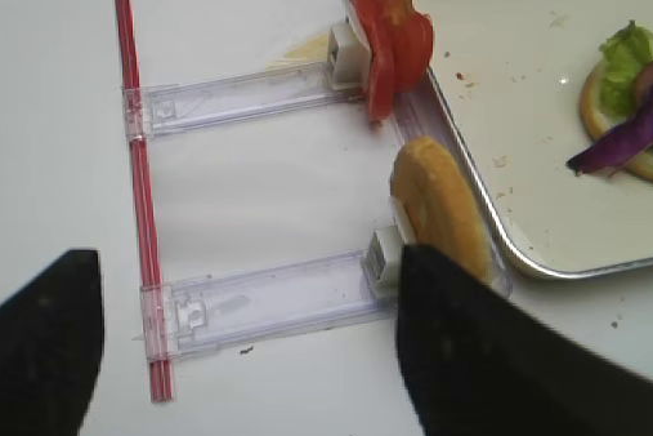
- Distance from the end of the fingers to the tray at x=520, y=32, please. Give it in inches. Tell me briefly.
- Distance from the fingertips to the tray at x=520, y=32: 14.5 inches.
